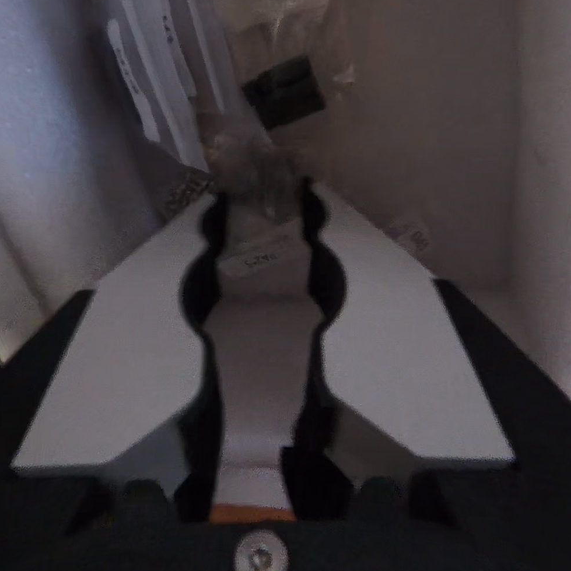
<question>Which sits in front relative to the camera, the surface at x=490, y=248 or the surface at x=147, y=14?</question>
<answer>The surface at x=147, y=14 is nearer.</answer>
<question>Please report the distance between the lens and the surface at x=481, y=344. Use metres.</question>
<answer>0.084 m, roughly.</answer>
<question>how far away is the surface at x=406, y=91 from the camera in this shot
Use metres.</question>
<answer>Roughly 0.133 m from the viewpoint.</answer>
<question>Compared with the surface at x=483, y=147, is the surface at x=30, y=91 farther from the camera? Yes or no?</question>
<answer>no</answer>
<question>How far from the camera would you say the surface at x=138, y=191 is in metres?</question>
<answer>Around 0.146 m.</answer>
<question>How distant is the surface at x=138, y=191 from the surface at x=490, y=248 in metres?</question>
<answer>Best guess: 0.117 m.</answer>
